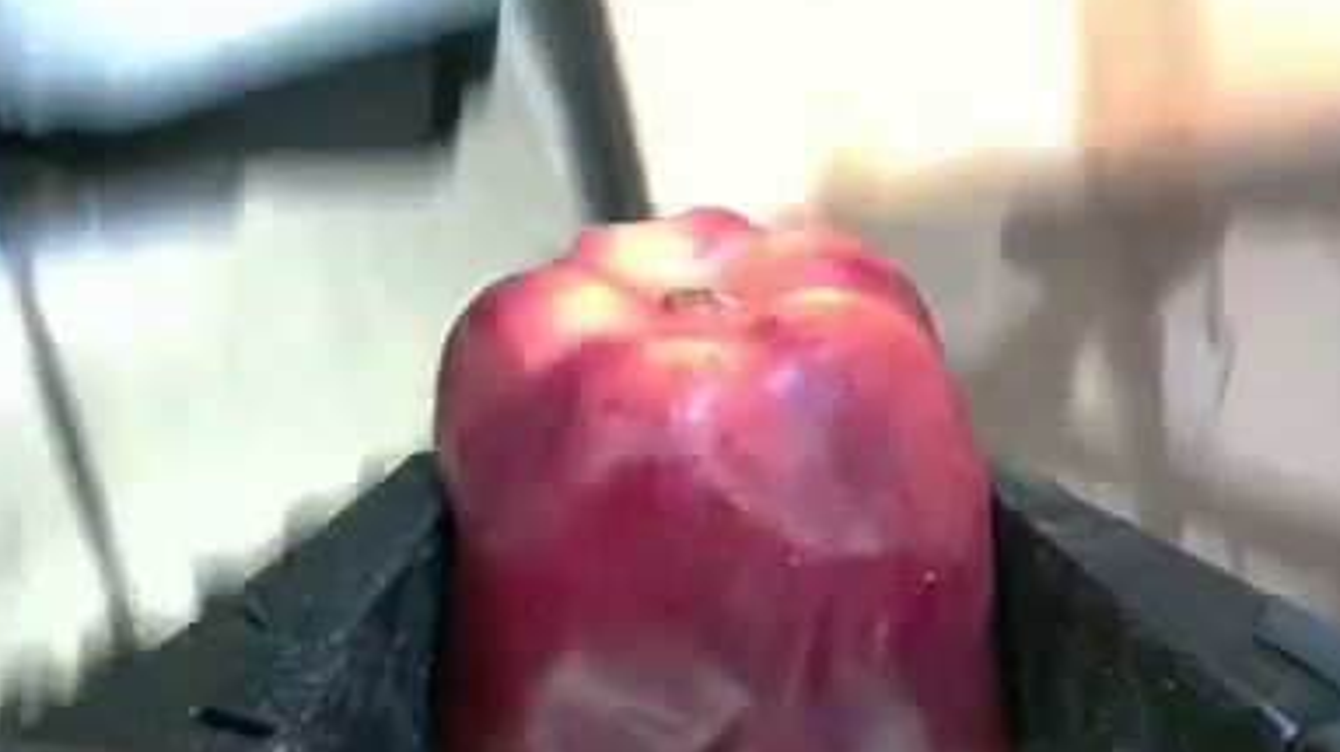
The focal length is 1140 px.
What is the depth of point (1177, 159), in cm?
21.4
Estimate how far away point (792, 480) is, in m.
0.079
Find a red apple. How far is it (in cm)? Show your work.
Location: (725, 736)
Edges: (454, 587), (993, 582)
Size in pixels = √((993 - 454)² + (587 - 582)²) = 539 px
Physical size ≈ 4.1 cm
Depth = focal length · physical size / size in pixels = 1140 · 4.1 / 539 = 8.7 cm
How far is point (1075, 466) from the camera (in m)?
0.244
